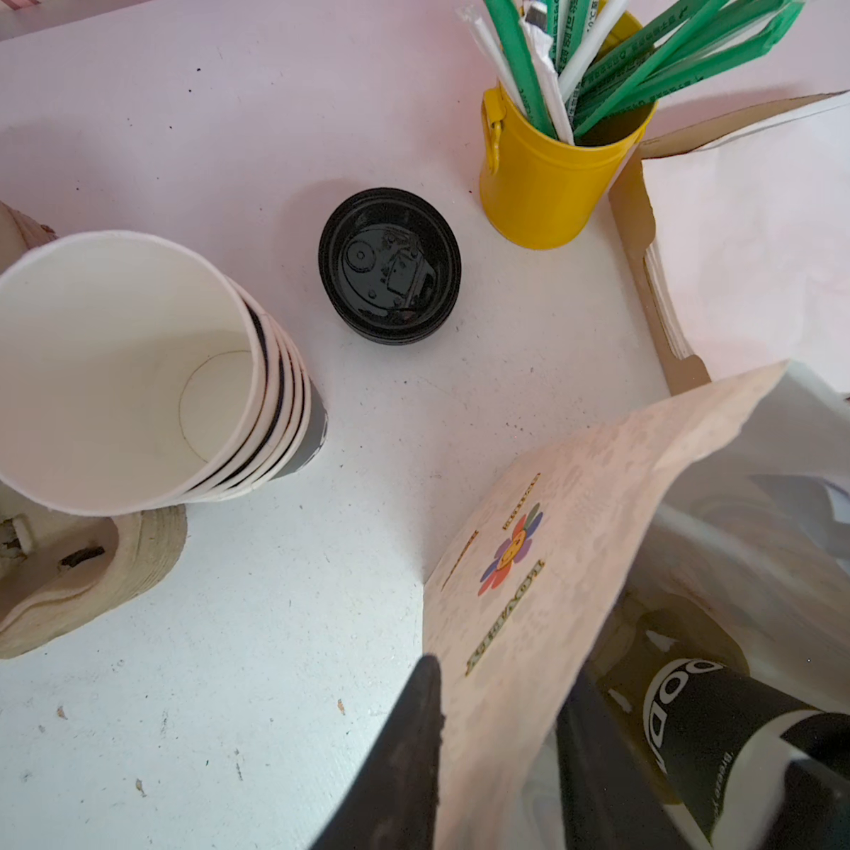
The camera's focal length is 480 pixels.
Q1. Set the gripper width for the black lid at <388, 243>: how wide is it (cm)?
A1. about 9.1 centimetres

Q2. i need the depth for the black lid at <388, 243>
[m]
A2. about 0.324 metres

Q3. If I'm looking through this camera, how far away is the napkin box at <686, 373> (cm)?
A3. about 34.7 centimetres

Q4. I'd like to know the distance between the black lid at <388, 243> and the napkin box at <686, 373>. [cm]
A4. about 22.8 centimetres

